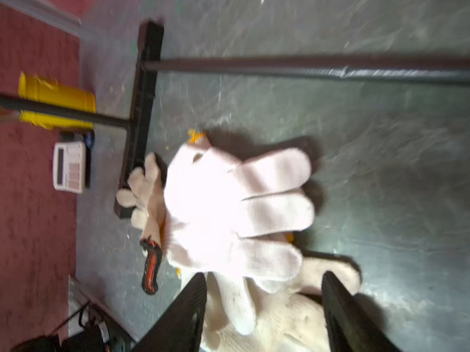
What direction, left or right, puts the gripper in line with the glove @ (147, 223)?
Should be left.
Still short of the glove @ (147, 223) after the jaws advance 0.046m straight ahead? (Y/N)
Y.
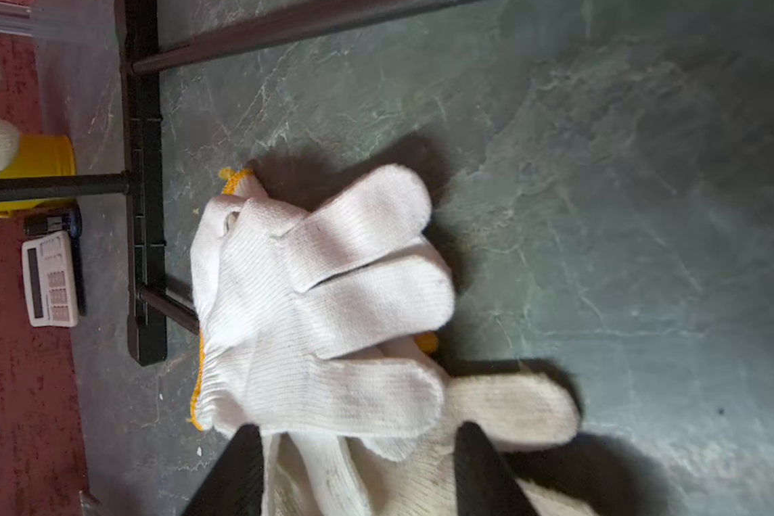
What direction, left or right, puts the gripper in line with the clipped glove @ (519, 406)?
Should be right.
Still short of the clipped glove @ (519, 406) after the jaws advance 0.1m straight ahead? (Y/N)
N.
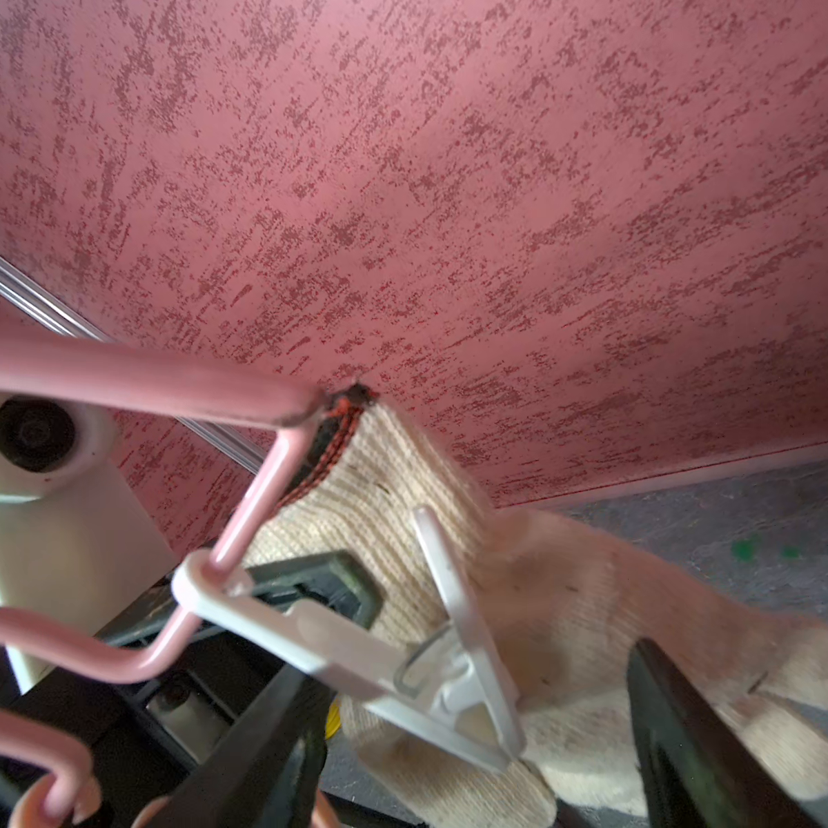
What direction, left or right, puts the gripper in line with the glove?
Should be right.
